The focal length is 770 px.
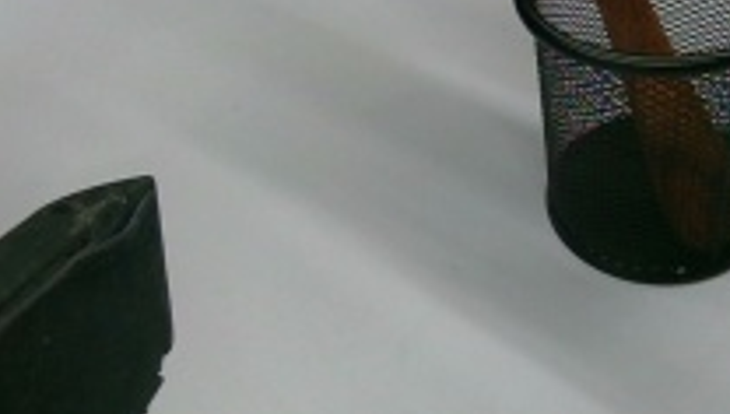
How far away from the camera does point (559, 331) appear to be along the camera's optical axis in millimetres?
252

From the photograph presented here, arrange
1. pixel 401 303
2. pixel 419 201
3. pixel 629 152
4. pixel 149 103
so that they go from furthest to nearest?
1. pixel 149 103
2. pixel 419 201
3. pixel 401 303
4. pixel 629 152

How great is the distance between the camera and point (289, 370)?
26.7 cm

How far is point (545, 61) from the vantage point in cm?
22.1

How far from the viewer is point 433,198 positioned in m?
0.306

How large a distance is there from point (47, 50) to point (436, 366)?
31.4 cm

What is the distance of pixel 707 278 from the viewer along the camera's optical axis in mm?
250

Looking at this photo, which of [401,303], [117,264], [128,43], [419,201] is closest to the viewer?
[117,264]

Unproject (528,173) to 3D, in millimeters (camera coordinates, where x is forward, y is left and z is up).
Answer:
(303, -66, 13)

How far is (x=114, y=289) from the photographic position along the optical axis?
0.239 ft

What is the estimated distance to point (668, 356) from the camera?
0.236m

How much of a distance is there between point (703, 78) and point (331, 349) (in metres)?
0.151

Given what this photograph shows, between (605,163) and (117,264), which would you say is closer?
(117,264)

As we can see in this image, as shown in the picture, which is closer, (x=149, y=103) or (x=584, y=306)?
(x=584, y=306)

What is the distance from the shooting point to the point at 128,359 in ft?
0.249

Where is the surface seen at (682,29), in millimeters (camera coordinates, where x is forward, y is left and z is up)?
(262, -115, 64)

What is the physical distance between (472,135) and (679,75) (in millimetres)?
145

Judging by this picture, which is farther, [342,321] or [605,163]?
[342,321]

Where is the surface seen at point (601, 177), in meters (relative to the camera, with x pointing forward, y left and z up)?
(0.234, -0.075, 0.009)

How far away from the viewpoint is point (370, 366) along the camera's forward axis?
26.1 cm

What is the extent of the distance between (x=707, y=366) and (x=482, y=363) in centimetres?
7.1

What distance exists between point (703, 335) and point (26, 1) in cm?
44.6

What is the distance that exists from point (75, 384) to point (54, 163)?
33.2cm
